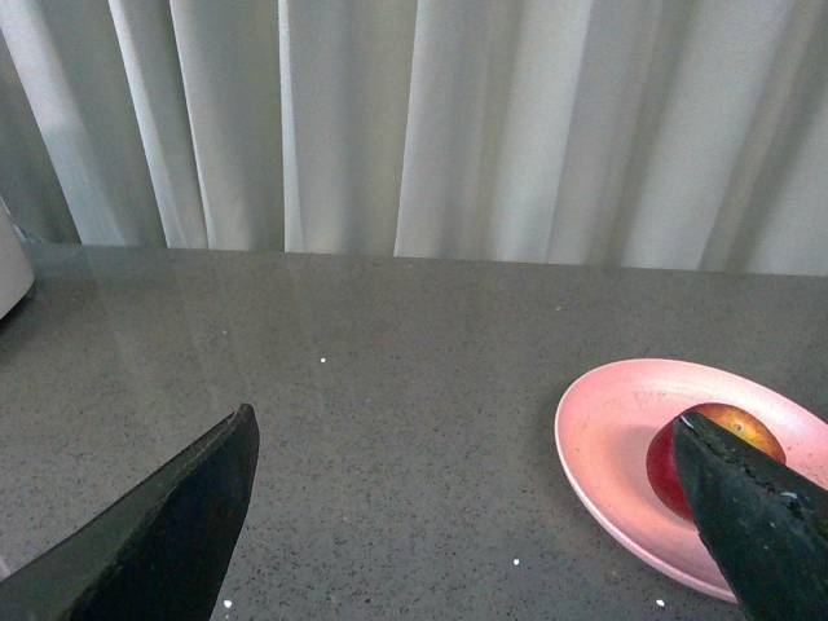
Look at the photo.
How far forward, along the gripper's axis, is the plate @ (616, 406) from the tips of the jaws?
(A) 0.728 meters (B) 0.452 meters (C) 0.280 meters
C
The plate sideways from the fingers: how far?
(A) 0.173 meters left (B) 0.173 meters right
B
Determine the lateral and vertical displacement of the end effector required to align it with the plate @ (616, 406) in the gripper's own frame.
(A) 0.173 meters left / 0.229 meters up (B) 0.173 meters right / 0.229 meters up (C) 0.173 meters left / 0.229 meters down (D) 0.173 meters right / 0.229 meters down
D
